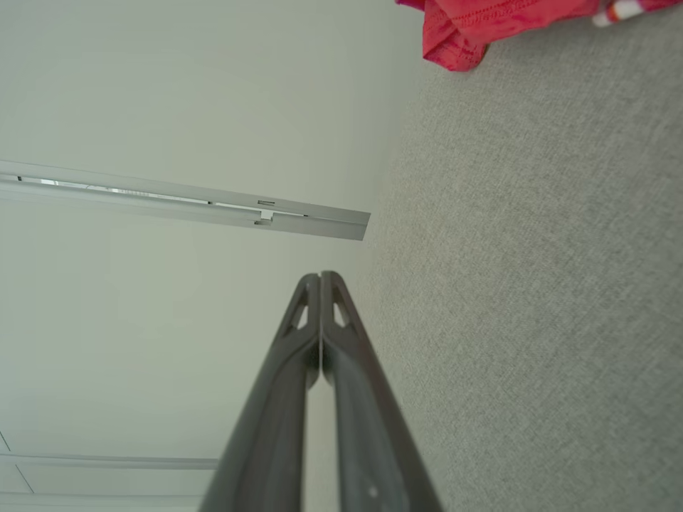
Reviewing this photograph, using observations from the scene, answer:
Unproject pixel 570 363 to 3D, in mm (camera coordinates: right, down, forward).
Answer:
(97, 46, 156)

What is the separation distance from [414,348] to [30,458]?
5.071 feet

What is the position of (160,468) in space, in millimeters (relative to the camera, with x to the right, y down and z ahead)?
(-666, 791, 1228)

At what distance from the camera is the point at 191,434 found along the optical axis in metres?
1.152

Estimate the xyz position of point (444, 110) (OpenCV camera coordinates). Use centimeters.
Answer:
(8.1, -11.4, 28.3)

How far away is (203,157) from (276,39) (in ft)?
0.828

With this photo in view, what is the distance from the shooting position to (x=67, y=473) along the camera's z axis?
114.9 cm

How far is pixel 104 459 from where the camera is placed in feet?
3.801

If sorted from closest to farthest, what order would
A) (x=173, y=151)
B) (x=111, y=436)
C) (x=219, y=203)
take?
(x=173, y=151)
(x=219, y=203)
(x=111, y=436)

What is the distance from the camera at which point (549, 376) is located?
0.537 ft

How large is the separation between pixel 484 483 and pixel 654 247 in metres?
0.144

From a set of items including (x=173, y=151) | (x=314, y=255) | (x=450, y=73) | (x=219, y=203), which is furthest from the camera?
(x=314, y=255)

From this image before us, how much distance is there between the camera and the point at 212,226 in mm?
751

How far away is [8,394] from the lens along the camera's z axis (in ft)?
3.027

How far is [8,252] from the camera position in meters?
0.704

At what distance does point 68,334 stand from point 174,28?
79.2cm

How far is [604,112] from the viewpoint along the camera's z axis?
6.01 inches

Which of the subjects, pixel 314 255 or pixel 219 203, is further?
pixel 314 255

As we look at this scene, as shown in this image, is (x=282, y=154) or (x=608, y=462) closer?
(x=608, y=462)

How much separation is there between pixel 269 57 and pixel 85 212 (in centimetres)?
49.7

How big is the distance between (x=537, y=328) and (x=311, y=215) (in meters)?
0.633

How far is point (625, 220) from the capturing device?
0.463 feet

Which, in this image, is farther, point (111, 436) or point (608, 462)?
point (111, 436)
